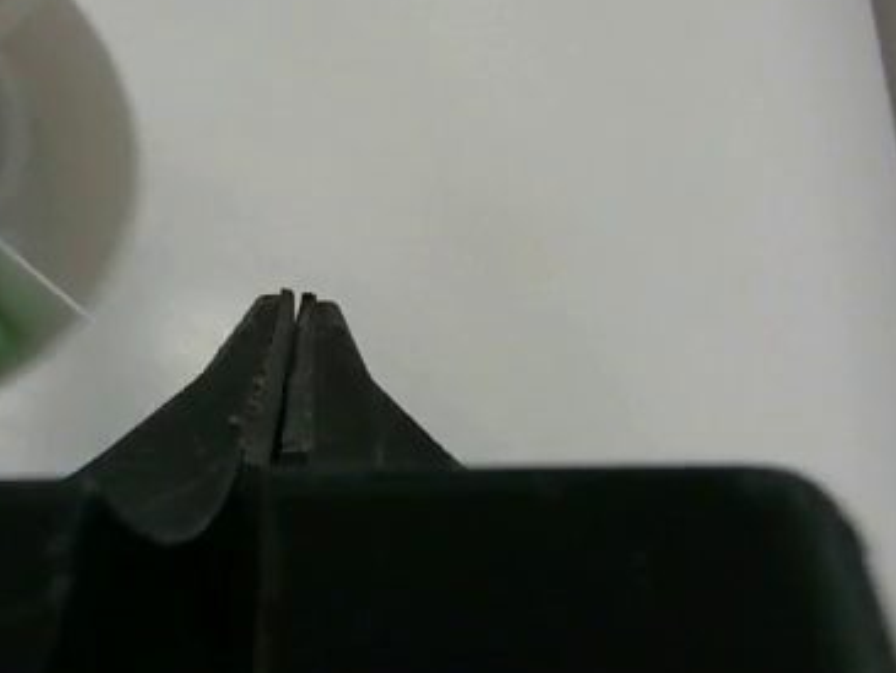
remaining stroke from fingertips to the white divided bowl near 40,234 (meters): 0.095
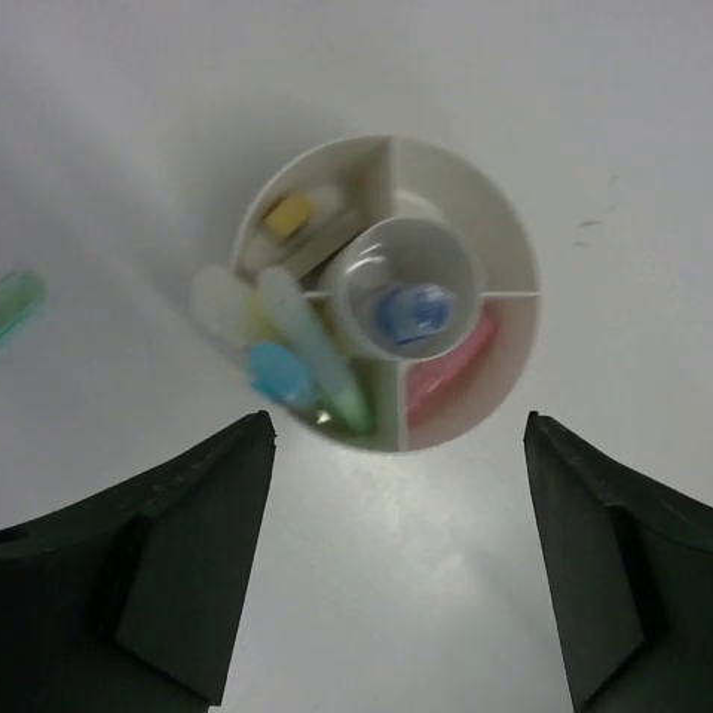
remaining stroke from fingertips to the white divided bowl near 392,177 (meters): 0.155
